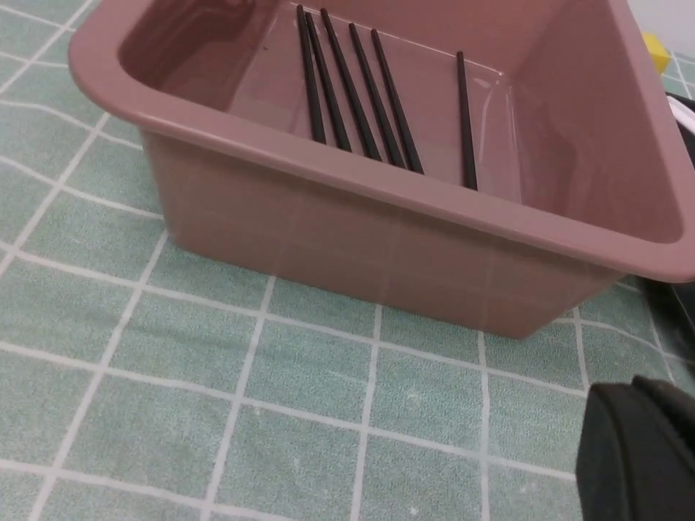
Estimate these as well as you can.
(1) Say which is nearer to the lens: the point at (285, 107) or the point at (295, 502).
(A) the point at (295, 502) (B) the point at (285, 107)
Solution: A
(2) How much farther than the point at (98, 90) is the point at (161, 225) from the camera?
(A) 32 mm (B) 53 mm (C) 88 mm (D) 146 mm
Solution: C
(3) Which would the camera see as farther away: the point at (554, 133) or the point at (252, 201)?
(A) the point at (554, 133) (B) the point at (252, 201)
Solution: A
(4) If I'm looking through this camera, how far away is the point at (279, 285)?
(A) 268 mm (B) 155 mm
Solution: A
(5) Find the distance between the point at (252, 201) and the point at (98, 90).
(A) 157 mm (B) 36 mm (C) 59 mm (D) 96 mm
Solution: C
